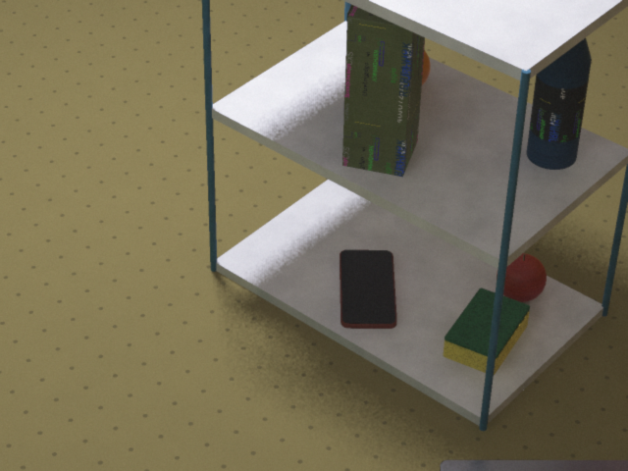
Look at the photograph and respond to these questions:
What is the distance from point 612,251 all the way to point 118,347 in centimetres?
63.5

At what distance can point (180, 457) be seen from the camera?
1888 mm

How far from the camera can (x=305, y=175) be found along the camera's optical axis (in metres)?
2.312

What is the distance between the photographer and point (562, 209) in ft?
6.024

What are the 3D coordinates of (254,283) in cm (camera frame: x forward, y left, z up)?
(210.8, 7.8, -6.2)

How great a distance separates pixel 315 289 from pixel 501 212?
0.356 m

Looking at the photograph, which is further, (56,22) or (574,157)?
(56,22)

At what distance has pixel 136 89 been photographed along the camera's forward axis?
8.107 feet

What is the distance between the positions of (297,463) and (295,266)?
0.338 m

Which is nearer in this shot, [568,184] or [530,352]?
[568,184]

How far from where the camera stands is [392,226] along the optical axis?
2203mm

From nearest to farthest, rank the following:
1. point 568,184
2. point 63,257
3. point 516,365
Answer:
point 568,184 → point 516,365 → point 63,257

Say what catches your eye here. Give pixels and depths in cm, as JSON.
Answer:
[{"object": "phone", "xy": [367, 289], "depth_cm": 208.8}, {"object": "box", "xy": [381, 93], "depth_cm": 181.2}]

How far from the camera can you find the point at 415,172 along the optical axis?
1886 millimetres

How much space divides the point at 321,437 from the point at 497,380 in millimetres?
233

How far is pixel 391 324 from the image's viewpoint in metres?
2.039

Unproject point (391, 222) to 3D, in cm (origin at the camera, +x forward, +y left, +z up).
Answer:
(221.0, -10.6, 1.8)

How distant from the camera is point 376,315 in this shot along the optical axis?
205.1 cm
